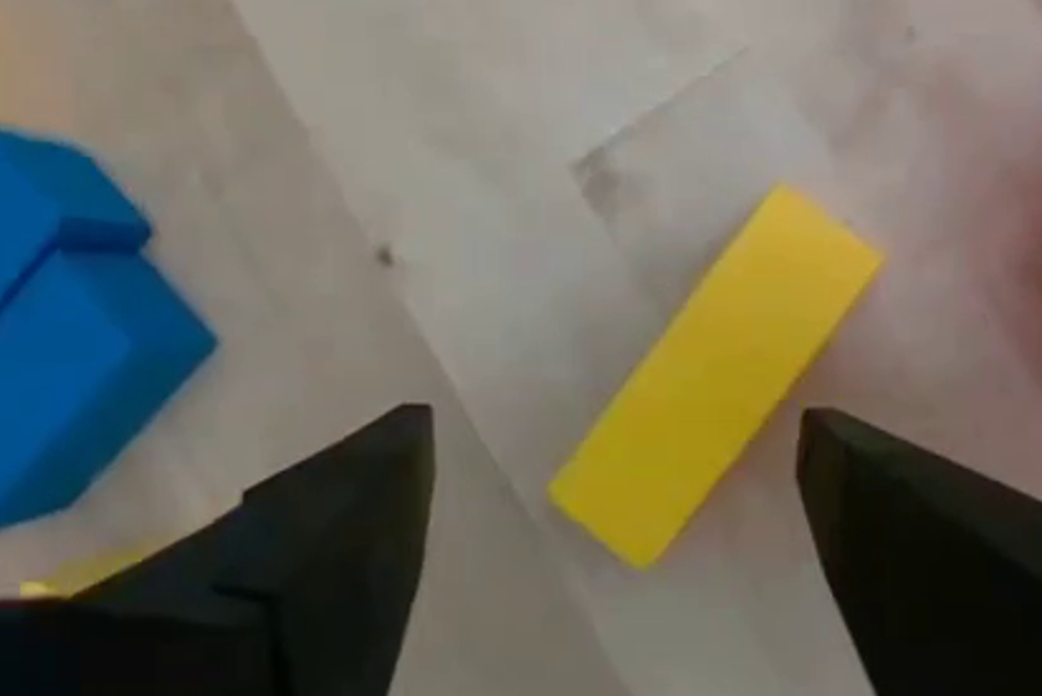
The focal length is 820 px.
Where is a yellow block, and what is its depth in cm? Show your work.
Location: (780, 289)
Endpoints: (596, 535), (831, 221)
Span in pixels = √((831 − 596)² + (535 − 221)²) = 392 px
Actual span ≈ 7.3 cm
Depth = focal length × actual span ÷ span in pixels = 820 × 7.3 ÷ 392 = 15.3 cm
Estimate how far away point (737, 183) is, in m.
0.17
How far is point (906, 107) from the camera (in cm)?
16.0
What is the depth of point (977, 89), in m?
0.16
